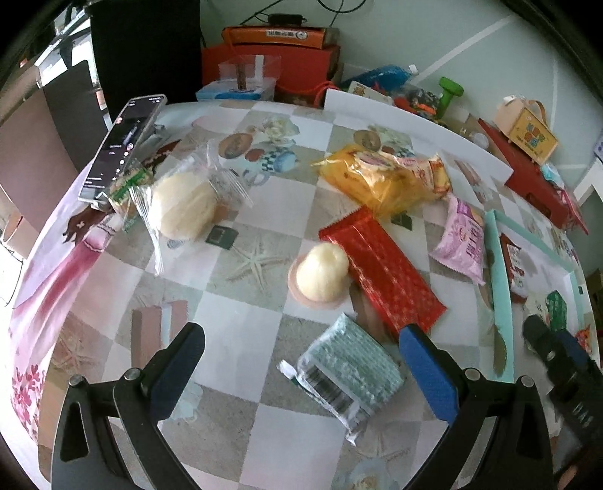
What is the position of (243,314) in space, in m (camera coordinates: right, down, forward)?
(-0.040, 0.039, 0.158)

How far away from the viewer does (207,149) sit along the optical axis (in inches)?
7.23

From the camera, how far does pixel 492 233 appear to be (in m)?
0.20

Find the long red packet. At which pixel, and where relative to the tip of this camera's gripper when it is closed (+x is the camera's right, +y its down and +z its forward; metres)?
[381,266], offset (0.065, -0.029, 0.047)

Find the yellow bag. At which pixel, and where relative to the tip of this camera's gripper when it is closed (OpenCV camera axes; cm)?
[384, 177], offset (7.2, -10.4, 4.8)

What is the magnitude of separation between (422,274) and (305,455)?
0.18 m

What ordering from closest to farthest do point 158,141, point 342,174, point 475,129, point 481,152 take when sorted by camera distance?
point 342,174 < point 158,141 < point 481,152 < point 475,129

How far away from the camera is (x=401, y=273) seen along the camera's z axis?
0.18 m

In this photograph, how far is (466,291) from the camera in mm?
186

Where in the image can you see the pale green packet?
(349, 371)

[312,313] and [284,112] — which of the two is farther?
[284,112]

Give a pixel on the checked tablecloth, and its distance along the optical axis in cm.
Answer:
(241, 302), 16.2 cm

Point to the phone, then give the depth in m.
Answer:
[121, 145], 0.193 m

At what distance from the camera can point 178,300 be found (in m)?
0.16

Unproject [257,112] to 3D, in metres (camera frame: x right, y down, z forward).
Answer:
(-0.061, -0.211, 0.281)

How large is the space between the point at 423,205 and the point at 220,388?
0.27 meters

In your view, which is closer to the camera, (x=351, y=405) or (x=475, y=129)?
(x=351, y=405)

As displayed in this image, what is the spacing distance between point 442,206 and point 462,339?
0.532ft

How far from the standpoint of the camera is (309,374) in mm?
119

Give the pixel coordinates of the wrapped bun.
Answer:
[183,205]

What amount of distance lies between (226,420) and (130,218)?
190 millimetres

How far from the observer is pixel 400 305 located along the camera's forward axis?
0.536 ft

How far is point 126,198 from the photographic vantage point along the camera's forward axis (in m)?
0.17
